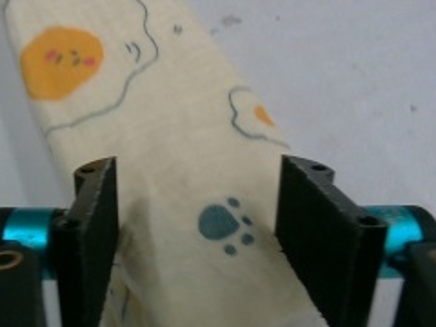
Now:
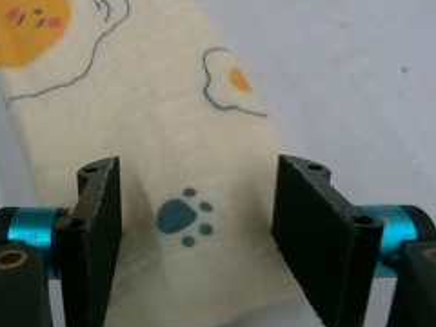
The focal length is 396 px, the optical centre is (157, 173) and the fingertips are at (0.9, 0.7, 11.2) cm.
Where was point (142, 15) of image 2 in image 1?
[170, 57]
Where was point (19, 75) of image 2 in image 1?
[56, 106]
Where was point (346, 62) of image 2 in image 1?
[358, 101]
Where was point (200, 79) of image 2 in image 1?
[227, 113]
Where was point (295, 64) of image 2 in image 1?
[311, 102]
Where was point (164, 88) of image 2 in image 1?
[193, 118]
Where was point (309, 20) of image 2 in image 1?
[323, 62]
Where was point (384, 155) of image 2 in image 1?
[396, 188]
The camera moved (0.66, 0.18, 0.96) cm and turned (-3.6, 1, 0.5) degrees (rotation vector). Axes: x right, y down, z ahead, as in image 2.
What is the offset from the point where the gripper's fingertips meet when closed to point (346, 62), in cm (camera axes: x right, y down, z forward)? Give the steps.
Same point in image 1: (358, 101)
Lens distortion: small
Without the rotation = (358, 101) rotated by (3.6, -1, -0.5) degrees = (351, 74)
Parallax in y = 74 - 62 = 12 px
Pixels from centre = 74 - 173 = -99 px
Depth = (focal length * move down - pixels from centre * move ahead) / parallax = (396 * 0.18 - (-99) * 0.96) / 12 = (71.28 - (-95.04)) / 12 = 166.32 / 12 = 13.9 cm
Right of the camera = (x - centre x) * depth / focal length = (346 - 157) * 13.9 / 396 = 6.6 cm
Down from the camera = (y - centre y) * depth / focal length = (62 - 173) * 13.9 / 396 = -3.9 cm
From the fingertips = (right, down, depth) - fingertips = (6.6, -3.9, 13.9) - (0.9, 0.7, 11.2) = (5.7, -4.6, 2.7) cm
Between the fingers? no
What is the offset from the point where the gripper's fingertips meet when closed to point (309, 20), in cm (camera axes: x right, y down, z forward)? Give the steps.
Same point in image 1: (323, 62)
Lens distortion: small
Without the rotation = (323, 62) rotated by (3.6, -1, -0.5) degrees = (317, 34)
Parallax in y = 34 - 20 = 14 px
Pixels from centre = 34 - 173 = -139 px
Depth = (focal length * move down - pixels from centre * move ahead) / parallax = (396 * 0.18 - (-139) * 0.96) / 14 = (71.28 - (-133.44)) / 14 = 204.72 / 14 = 14.6 cm
Right of the camera = (x - centre x) * depth / focal length = (309 - 157) * 14.6 / 396 = 5.6 cm
Down from the camera = (y - centre y) * depth / focal length = (20 - 173) * 14.6 / 396 = -5.6 cm
From the fingertips = (right, down, depth) - fingertips = (5.6, -5.6, 14.6) - (0.9, 0.7, 11.2) = (4.7, -6.3, 3.4) cm
Between the fingers? no
